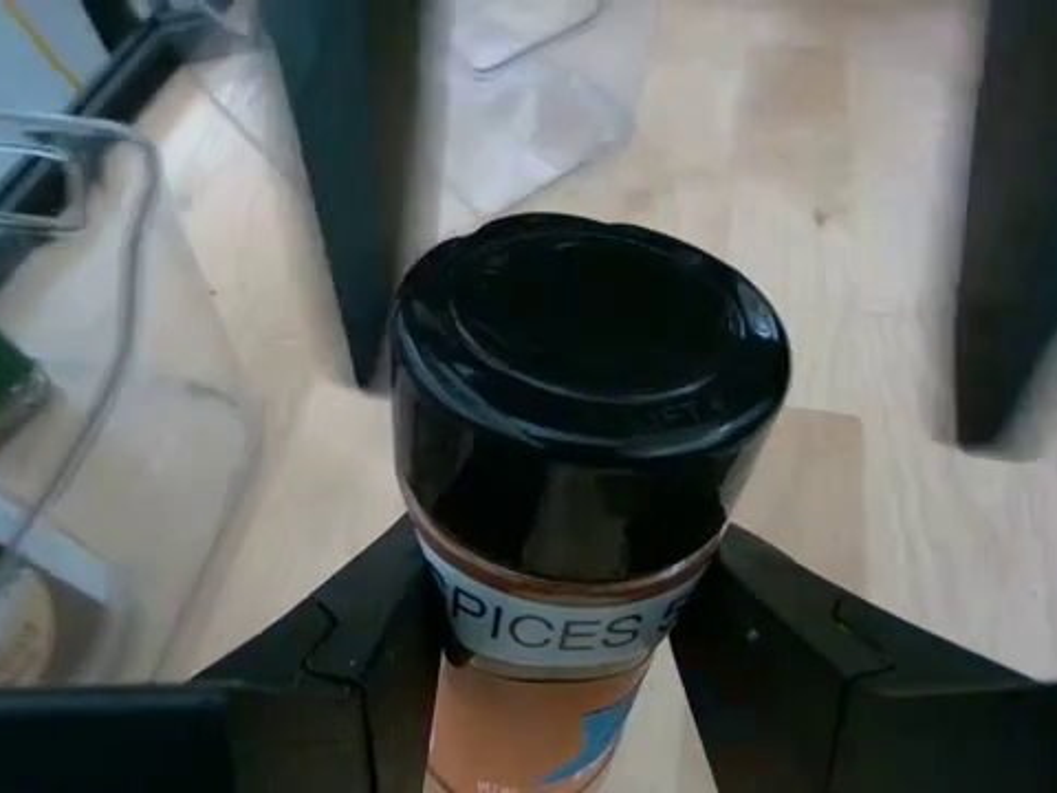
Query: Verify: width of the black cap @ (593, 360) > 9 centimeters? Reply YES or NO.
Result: NO
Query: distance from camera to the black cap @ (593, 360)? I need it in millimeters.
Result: Looks like 72 millimeters.
